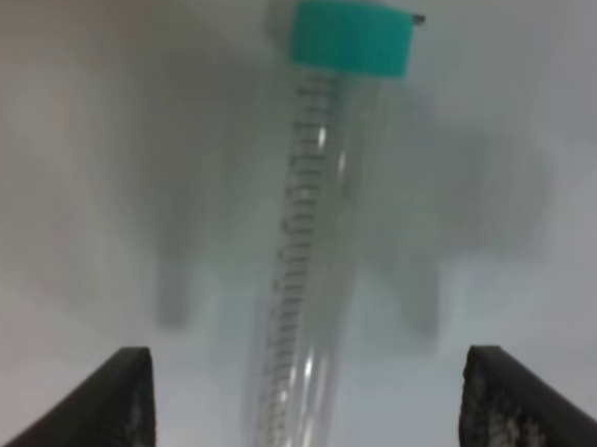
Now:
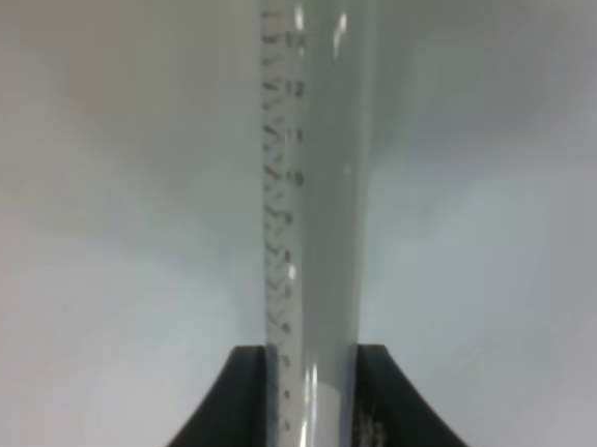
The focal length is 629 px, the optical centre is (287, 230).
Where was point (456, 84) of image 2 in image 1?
[381, 269]
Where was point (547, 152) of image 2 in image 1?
[477, 322]
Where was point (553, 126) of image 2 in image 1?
[478, 299]
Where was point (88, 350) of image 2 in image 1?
out of view
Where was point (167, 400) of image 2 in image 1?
out of view
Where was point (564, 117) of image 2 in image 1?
[486, 290]
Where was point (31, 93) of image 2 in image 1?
out of view
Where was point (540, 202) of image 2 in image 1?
hidden
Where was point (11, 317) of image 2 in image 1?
out of view
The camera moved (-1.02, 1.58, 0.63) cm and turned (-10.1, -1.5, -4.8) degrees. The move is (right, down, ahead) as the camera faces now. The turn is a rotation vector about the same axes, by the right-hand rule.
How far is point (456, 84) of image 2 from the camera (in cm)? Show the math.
In image 1: (381, 269)
Lens distortion: small
With the camera's turn undone = (381, 269) rotated by (10.1, 1.5, 4.8) degrees = (399, 166)
Shift in y = 166 − 84 = 82 px
Pixels from centre = 166 − 230 = -64 px
Depth = (focal length × move down − pixels from centre × move ahead) ÷ shift = (629 × 1.58 − (-64) × 0.63) ÷ 82 = (993.82 − (-40.32)) ÷ 82 = 1034.14 ÷ 82 = 12.6 cm
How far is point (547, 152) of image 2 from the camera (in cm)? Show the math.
In image 1: (477, 322)
Lens distortion: small
With the camera's turn undone = (477, 322) rotated by (10.1, 1.5, 4.8) degrees = (489, 227)
Shift in y = 227 − 152 = 75 px
Pixels from centre = 227 − 230 = -3 px
Depth = (focal length × move down − pixels from centre × move ahead) ÷ shift = (629 × 1.58 − (-3) × 0.63) ÷ 75 = (993.82 − (-1.89)) ÷ 75 = 995.71 ÷ 75 = 13.3 cm
